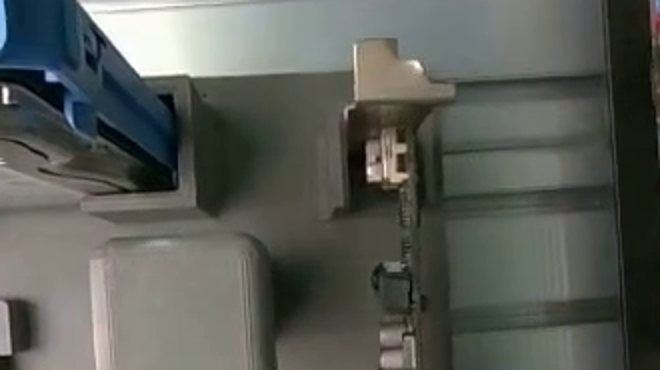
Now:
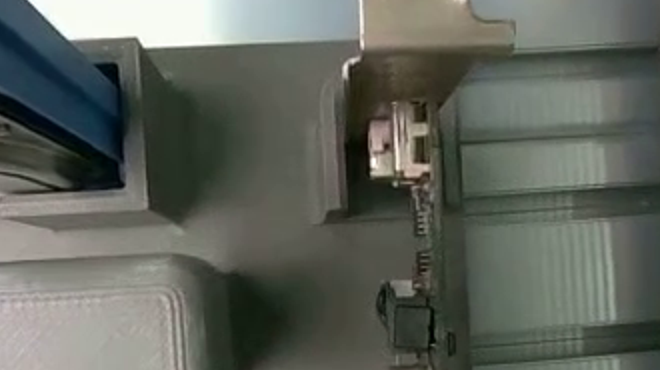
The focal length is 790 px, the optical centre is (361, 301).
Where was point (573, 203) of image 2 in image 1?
[534, 201]
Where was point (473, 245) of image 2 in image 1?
[452, 235]
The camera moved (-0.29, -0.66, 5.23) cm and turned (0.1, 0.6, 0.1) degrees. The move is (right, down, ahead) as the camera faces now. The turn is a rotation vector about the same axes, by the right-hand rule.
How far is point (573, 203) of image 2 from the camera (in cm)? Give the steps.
Match in image 1: (534, 201)
Lens distortion: small
Without the rotation = (534, 201) rotated by (-0.1, -0.6, -0.1) degrees = (525, 202)
Shift in x = 525 - 573 = -48 px
Pixels from centre = 525 - 361 = 164 px
Depth = (focal length * move right - pixels from centre * move ahead) / shift = (790 * (-0.29) - 164 * 5.23) / (-48) = (-229.1 - 857.72) / (-48) = -1086.82 / (-48) = 22.6 cm
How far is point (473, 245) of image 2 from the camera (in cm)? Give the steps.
Match in image 1: (452, 235)
Lens distortion: small
Without the rotation = (452, 235) rotated by (-0.1, -0.6, -0.1) degrees = (444, 236)
Shift in x = 444 - 473 = -29 px
Pixels from centre = 444 - 361 = 83 px
Depth = (focal length * move right - pixels from centre * move ahead) / shift = (790 * (-0.29) - 83 * 5.23) / (-29) = (-229.1 - 434.09) / (-29) = -663.19 / (-29) = 22.9 cm
